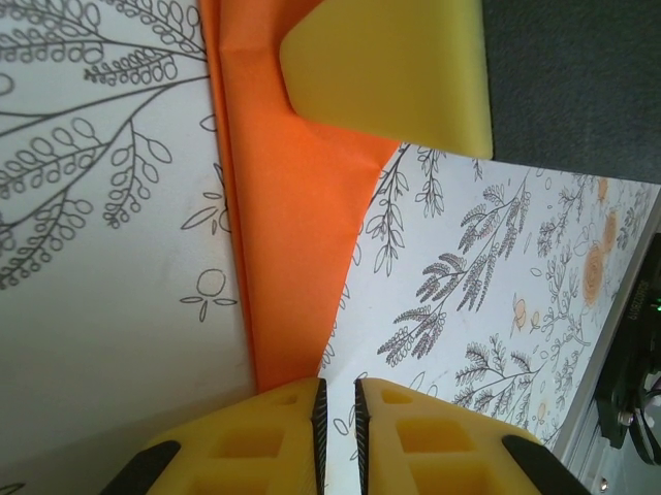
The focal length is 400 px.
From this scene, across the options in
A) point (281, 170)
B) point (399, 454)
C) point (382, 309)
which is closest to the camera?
point (399, 454)

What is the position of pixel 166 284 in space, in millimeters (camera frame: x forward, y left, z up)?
(72, 30, -6)

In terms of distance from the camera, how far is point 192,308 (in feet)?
0.249

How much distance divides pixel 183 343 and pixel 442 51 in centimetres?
6.6

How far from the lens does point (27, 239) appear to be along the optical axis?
0.058 metres

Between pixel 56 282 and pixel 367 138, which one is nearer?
pixel 56 282

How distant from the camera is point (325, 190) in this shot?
0.292 feet

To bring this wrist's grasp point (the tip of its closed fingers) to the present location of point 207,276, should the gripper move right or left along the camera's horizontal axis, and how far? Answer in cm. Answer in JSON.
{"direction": "left", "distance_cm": 2.6}

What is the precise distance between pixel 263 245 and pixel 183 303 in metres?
0.019

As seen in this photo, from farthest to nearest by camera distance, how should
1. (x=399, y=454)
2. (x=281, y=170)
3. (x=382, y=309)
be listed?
(x=382, y=309) → (x=281, y=170) → (x=399, y=454)

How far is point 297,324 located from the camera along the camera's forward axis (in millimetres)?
89

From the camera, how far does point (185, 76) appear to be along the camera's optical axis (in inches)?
2.81

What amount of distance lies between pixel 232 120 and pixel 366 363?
0.072m

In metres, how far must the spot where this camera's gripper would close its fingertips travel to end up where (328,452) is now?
0.021

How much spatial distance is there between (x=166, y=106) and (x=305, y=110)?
0.025 metres

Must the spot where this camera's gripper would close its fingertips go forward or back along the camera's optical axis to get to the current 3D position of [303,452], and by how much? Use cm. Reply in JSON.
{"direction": "back", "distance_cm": 3.2}

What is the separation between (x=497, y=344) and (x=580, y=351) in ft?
0.386

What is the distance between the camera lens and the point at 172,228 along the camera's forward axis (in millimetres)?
72

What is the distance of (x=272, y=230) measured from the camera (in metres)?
0.082

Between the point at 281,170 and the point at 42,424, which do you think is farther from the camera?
the point at 281,170

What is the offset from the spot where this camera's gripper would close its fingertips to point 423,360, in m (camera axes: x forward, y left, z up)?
(0.036, -0.027, -0.002)

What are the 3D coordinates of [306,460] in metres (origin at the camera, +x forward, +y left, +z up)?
(0.062, 0.004, -0.033)

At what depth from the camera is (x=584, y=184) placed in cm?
22.3

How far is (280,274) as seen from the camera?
84 millimetres

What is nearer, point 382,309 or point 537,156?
point 537,156

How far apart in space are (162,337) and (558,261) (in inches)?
7.79

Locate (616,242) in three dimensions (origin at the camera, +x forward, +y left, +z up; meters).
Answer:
(0.280, -0.199, 0.004)
